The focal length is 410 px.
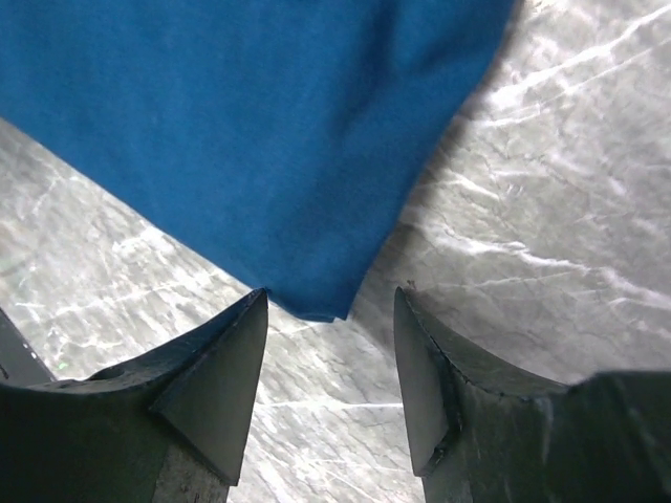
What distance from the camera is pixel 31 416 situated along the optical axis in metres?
0.04

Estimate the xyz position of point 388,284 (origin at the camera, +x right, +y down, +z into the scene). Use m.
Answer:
(0.016, 0.013, 0.151)

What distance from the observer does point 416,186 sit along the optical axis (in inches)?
5.23

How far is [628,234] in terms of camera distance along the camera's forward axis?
10.9 cm

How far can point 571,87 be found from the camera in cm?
10.4

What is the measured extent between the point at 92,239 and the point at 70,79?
98 millimetres

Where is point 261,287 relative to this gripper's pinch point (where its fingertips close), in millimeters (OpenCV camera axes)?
(-25, -4, 6)

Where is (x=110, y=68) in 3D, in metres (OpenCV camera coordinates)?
(-0.093, -0.072, 0.162)

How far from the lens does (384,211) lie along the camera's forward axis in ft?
0.42

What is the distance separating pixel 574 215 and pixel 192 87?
12.9cm

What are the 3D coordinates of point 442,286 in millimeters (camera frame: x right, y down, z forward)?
(34, 13, 141)

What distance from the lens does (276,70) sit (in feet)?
0.40

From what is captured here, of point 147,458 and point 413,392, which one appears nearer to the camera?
point 147,458

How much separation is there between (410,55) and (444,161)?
3.4 centimetres

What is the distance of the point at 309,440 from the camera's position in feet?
0.68

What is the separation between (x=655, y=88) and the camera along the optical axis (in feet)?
0.32

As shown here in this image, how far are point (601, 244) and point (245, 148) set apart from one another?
0.11 m

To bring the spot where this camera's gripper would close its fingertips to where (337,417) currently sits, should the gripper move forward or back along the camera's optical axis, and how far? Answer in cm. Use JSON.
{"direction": "forward", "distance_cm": 4.1}

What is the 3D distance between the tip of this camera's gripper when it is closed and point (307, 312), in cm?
0.9

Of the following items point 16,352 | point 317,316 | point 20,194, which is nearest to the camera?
point 317,316

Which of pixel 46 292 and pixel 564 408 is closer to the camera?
pixel 564 408

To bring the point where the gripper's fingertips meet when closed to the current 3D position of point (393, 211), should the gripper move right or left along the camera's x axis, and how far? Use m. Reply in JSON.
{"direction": "right", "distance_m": 0.021}

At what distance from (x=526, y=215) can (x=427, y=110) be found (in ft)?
0.14

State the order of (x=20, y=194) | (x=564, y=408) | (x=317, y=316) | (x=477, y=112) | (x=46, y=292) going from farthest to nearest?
(x=46, y=292), (x=20, y=194), (x=317, y=316), (x=477, y=112), (x=564, y=408)

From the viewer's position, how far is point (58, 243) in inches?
10.28

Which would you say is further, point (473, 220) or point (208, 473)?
point (473, 220)
